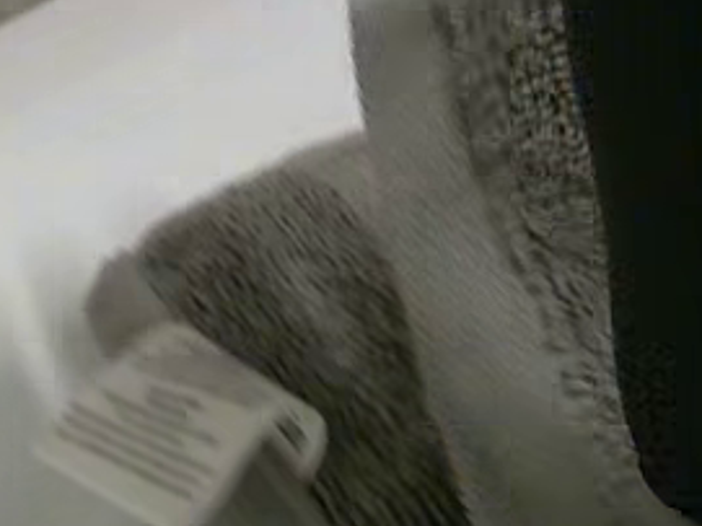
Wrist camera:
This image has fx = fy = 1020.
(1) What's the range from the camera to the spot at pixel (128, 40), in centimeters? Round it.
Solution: 45 cm.
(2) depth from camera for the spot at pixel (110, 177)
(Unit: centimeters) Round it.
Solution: 34 cm.
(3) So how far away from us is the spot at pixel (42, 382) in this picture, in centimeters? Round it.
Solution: 26 cm.
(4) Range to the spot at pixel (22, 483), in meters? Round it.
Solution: 0.22 m.
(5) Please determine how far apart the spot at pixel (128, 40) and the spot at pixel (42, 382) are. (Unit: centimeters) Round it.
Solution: 24 cm.
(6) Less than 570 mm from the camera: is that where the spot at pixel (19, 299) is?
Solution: Yes.
